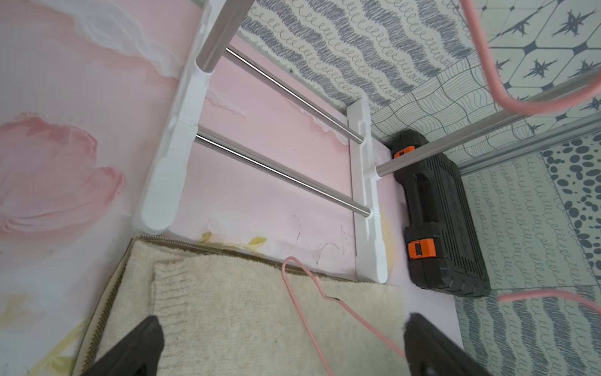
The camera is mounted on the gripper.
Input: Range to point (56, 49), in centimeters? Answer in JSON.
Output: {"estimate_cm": 25.4}
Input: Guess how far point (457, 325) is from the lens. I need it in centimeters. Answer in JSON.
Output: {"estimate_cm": 66.5}
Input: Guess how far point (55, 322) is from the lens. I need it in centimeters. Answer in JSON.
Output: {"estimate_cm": 19.7}
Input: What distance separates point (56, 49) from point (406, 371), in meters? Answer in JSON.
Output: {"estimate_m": 0.621}
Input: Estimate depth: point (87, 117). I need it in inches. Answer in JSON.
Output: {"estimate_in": 10.1}
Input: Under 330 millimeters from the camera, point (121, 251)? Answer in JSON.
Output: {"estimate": true}
